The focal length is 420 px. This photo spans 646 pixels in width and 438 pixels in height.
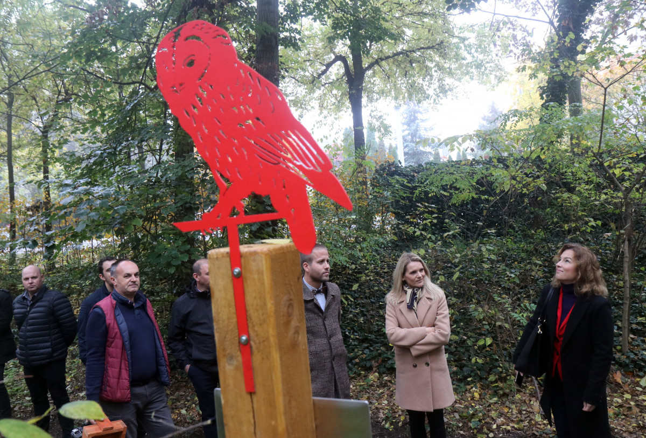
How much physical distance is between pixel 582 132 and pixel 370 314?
12.7ft

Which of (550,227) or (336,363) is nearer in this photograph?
(336,363)

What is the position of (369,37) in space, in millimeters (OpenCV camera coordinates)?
(892, -3504, 8180)

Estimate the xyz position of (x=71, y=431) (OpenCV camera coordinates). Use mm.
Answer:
(-2838, 2392, 4762)

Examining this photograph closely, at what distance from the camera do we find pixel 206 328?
3.68 meters

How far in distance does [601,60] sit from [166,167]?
5.10 meters

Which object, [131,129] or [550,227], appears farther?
[550,227]

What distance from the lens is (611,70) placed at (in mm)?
4863

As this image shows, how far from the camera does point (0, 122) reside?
1334cm

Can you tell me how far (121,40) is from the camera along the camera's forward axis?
215 inches

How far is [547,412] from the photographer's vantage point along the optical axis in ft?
10.6

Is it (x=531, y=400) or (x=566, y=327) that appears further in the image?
(x=531, y=400)

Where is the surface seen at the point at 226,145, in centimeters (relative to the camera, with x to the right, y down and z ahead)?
(-35, -27, 155)

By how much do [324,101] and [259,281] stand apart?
16081 mm

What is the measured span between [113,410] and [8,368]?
6575 millimetres

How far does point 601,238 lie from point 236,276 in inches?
315

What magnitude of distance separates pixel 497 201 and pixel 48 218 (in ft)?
23.8

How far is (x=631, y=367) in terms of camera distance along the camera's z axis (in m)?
5.03

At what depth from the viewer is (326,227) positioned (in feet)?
20.4

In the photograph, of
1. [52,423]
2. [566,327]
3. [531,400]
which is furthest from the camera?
[52,423]

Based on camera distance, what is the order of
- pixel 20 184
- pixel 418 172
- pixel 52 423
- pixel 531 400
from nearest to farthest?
pixel 531 400
pixel 52 423
pixel 20 184
pixel 418 172

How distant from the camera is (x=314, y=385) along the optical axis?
3070 millimetres

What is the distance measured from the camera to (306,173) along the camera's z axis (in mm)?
1520
